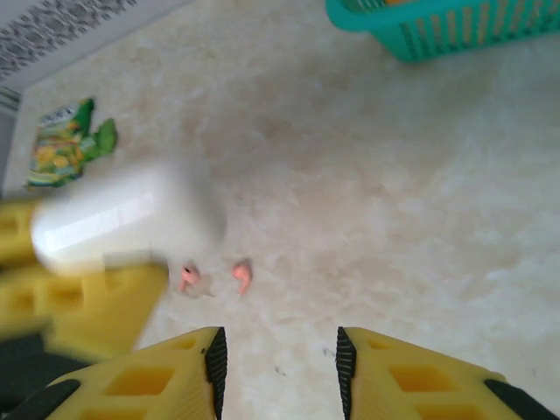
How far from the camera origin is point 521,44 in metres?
0.29

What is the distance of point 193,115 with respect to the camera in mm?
459

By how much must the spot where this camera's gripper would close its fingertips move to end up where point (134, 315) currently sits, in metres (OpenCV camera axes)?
(-0.050, -0.001, 0.023)

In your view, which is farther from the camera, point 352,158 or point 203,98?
point 203,98

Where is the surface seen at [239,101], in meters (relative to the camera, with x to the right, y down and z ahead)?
(-0.051, -0.138, 0.426)

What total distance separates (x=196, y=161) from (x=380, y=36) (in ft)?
0.85

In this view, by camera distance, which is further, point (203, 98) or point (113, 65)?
point (113, 65)

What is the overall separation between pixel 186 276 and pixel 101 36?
47.3cm

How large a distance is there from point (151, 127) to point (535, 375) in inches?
19.85

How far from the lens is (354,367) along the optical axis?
0.08 metres

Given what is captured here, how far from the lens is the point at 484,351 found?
253mm

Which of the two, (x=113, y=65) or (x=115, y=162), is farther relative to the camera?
(x=113, y=65)

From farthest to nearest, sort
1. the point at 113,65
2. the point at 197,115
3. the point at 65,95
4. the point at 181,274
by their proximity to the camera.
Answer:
the point at 65,95 → the point at 113,65 → the point at 197,115 → the point at 181,274

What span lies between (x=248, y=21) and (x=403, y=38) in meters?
0.25

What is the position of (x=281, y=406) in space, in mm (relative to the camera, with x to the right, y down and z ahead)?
(1, 177, 314)

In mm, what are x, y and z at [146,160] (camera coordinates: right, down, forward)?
(-188, -75, 483)

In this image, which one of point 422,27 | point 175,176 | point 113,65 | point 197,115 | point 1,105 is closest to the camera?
point 175,176

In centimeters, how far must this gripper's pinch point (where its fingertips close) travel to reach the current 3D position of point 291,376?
25.1

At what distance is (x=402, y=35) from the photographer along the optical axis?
27.3cm

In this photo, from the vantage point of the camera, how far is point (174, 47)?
20.19 inches

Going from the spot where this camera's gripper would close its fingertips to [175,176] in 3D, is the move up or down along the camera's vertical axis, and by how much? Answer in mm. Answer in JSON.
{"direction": "up", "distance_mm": 47}

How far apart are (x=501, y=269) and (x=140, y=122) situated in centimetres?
48.8

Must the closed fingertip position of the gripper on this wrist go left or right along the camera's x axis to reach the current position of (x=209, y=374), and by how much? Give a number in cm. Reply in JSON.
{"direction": "left", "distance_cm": 1.7}

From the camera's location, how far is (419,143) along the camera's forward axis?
31.1 cm

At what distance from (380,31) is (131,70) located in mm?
437

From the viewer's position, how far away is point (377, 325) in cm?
29.2

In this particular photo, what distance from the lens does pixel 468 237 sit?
0.903 feet
